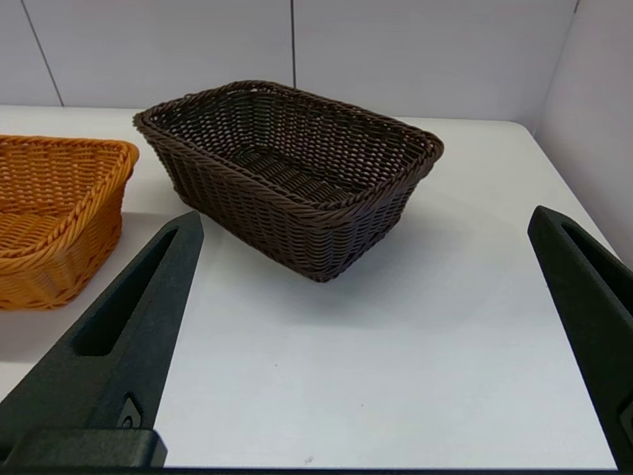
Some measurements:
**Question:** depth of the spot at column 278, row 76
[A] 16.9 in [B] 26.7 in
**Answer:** B

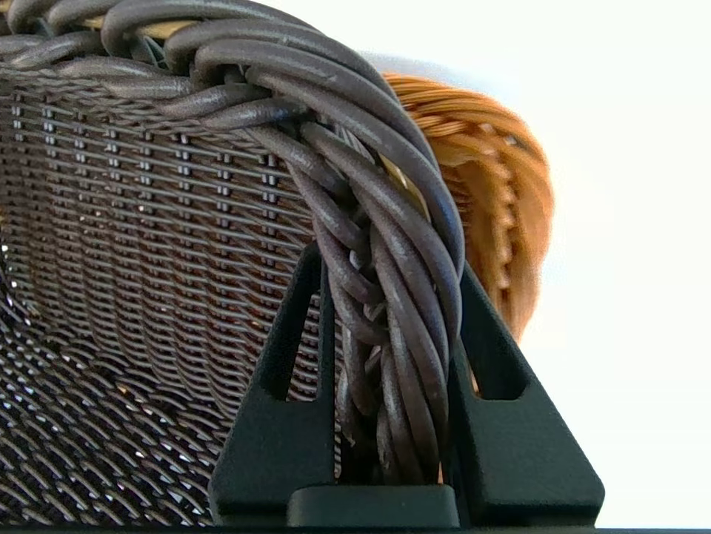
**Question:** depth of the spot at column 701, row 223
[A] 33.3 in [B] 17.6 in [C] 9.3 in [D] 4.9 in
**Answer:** C

